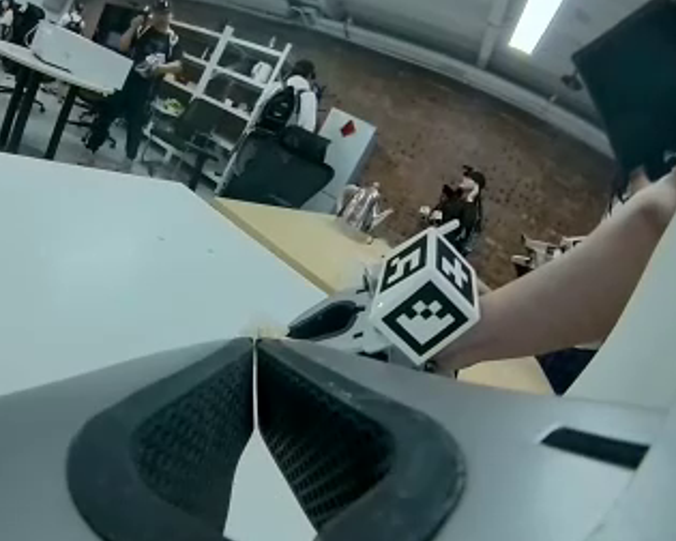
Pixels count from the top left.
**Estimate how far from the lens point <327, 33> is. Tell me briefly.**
Looking through the camera, point <327, 33> is about 3.43 meters away.

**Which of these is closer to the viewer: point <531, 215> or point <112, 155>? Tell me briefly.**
Of point <531, 215> and point <112, 155>, the lower depth value goes to point <112, 155>.

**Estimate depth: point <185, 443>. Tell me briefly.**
In this image, the depth of point <185, 443> is roughly 0.08 meters.

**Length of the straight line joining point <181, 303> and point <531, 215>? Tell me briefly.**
Going straight from point <181, 303> to point <531, 215> covers 4.04 meters.

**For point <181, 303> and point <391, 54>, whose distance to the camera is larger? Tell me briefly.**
Of the two, point <181, 303> and point <391, 54>, the farther is point <391, 54>.

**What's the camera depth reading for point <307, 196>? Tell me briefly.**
The camera is separated from point <307, 196> by 1.63 meters.

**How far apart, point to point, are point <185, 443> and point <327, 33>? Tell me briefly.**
The 3D distance between point <185, 443> and point <327, 33> comes to 4.49 meters.

